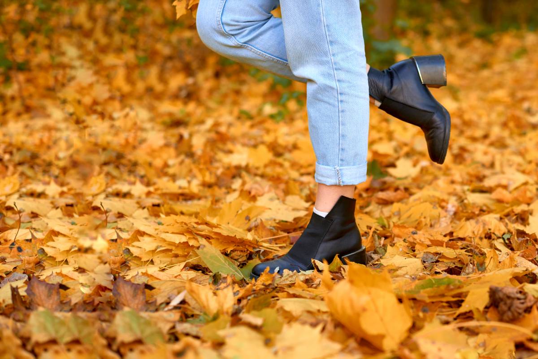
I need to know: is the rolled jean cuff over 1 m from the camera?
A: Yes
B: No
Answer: A: Yes
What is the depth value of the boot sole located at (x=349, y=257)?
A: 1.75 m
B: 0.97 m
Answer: A: 1.75 m
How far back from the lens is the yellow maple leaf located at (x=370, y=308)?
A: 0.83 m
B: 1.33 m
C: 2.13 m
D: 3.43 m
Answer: B: 1.33 m
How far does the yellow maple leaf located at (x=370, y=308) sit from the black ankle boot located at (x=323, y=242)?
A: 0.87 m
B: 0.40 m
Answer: B: 0.40 m
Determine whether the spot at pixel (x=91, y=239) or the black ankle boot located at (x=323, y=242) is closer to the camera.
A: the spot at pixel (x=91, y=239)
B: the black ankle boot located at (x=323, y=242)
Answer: A: the spot at pixel (x=91, y=239)
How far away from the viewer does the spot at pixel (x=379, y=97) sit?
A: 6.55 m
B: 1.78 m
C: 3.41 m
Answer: B: 1.78 m
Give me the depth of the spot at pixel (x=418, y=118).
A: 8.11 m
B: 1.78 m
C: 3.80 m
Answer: B: 1.78 m
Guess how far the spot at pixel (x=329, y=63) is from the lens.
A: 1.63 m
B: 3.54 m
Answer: A: 1.63 m
